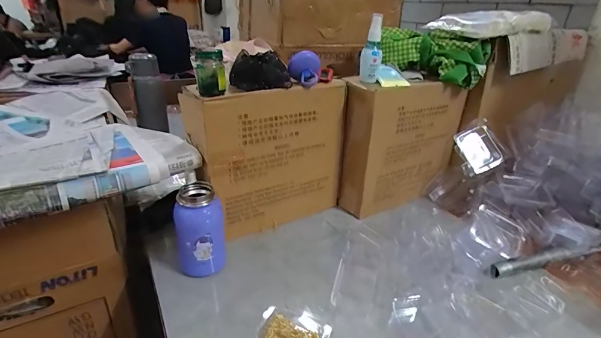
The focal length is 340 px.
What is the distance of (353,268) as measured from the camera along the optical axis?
57.6 centimetres

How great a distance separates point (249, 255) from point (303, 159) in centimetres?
21.1

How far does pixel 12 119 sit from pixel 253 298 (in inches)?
27.75

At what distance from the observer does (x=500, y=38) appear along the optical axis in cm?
69.5

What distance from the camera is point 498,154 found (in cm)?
75.4

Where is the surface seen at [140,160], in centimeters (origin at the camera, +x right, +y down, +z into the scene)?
(-25.5, -1.3, 54.6)

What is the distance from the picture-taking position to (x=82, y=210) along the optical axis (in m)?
0.57

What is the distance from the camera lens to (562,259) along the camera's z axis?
0.59 m

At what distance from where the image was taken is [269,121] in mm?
599

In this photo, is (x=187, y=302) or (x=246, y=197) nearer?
(x=187, y=302)

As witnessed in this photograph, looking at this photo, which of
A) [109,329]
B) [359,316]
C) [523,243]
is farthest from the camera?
[109,329]

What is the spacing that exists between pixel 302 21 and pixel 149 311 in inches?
31.29

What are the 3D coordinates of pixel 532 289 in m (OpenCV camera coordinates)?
(0.372, 0.194, 0.551)

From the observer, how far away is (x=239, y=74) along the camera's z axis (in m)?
0.58

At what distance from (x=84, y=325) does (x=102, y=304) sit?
5.2 cm

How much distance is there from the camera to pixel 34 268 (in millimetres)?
551

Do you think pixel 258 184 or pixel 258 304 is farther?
pixel 258 184

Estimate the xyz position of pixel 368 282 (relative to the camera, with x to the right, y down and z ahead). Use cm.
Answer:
(10.8, 18.1, 54.4)

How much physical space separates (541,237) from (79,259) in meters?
0.84

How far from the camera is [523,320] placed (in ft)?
1.63

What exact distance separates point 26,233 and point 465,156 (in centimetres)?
83.0

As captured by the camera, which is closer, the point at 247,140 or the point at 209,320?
the point at 209,320

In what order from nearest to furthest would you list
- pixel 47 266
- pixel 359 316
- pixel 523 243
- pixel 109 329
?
pixel 359 316, pixel 47 266, pixel 523 243, pixel 109 329
